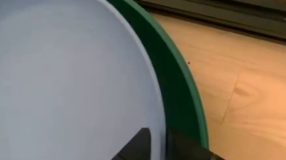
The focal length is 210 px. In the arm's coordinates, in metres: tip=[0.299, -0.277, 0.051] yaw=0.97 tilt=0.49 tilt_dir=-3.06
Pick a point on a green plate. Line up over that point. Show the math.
Green plate: pixel (184, 105)
Going straight down, the gripper lands at: (163, 132)
Offset right in the picture ≈ 0.011 m
Offset up in the picture ≈ 0.015 m
Picture right, in the arm's axes = (cos(yaw), sin(yaw)) = (cos(0.97), sin(0.97)) = (0.565, 0.825)
Picture up, in the arm's axes = (-sin(yaw), cos(yaw)) = (-0.825, 0.565)
Move = offset right × picture right + offset up × picture up = 0.011 × (0.565, 0.825) + 0.015 × (-0.825, 0.565) = (-0.006, 0.018) m
Target = tip + move = (0.299, -0.277) + (-0.006, 0.018) = (0.293, -0.259) m
Length of the move = √((-0.006)² + 0.018²) = 0.019 m
Already lined up (within 0.02 m)? 0.019 < 0.02, so yes
